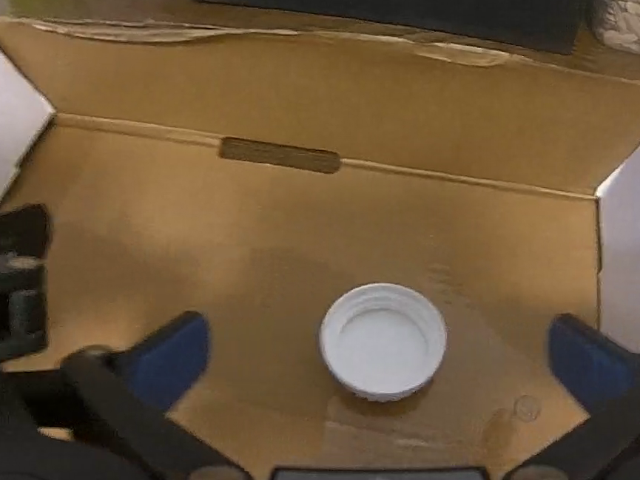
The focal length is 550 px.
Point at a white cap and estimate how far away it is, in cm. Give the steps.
Location: (381, 340)
Opposite edges: (329, 309), (435, 373)
Span in pixels = √((435 − 329)² + (373 − 309)²) = 124 px
True span ≈ 4.3 cm
Distance from the camera = focal length × true span / span in pixels = 550 × 4.3 / 124 = 19.1 cm
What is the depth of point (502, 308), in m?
0.210
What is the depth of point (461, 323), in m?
0.206
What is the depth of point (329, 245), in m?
0.228
